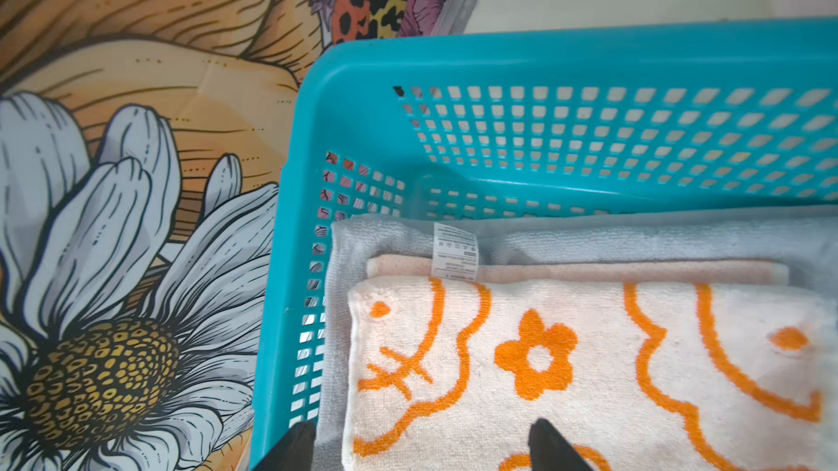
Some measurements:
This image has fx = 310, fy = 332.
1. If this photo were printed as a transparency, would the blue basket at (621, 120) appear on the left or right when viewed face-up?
right
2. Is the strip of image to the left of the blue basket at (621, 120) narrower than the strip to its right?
no
